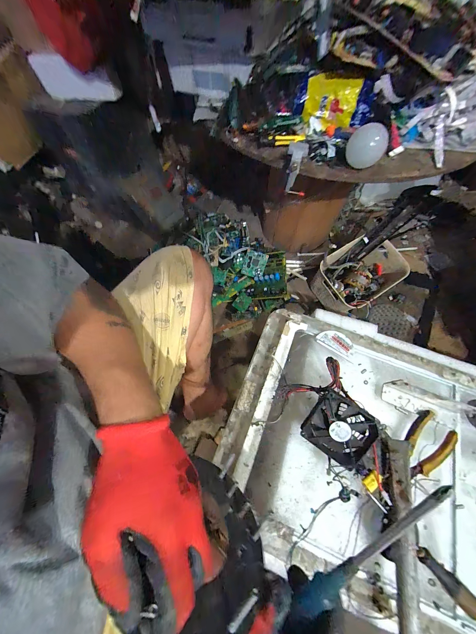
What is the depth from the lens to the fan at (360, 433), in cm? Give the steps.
Opposite edges: (311, 409), (369, 450)
True size across the view: about 11.7 cm
Size in pixels = sqrt((369 - 311)^2 + (450 - 409)^2) = 71 px
Focal length: about 220 px
Distance = focal length * true size / size in pixels = 220 * 11.7 / 71 = 36.3 cm
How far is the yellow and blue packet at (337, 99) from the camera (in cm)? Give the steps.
Opposite edges: (303, 101), (373, 101)
True size across the view: about 13.8 cm
Size in pixels = 373 - 303 = 70 px
Distance = focal length * true size / size in pixels = 220 * 13.8 / 70 = 43.4 cm
